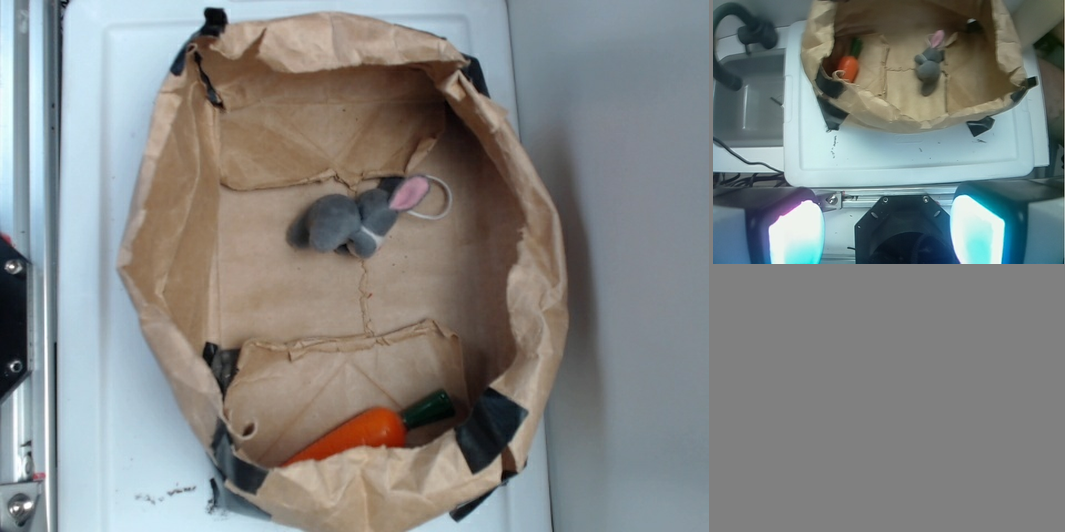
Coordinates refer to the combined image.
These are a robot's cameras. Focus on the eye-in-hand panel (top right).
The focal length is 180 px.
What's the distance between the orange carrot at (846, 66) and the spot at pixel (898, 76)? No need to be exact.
0.09 m.
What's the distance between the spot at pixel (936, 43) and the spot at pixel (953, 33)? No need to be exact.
0.04 m.
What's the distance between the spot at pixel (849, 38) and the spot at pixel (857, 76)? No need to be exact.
0.07 m.
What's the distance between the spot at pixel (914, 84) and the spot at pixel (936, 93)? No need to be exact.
0.04 m.
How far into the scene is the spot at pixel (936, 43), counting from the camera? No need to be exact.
0.30 m.
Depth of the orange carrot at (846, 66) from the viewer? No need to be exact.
0.29 m.
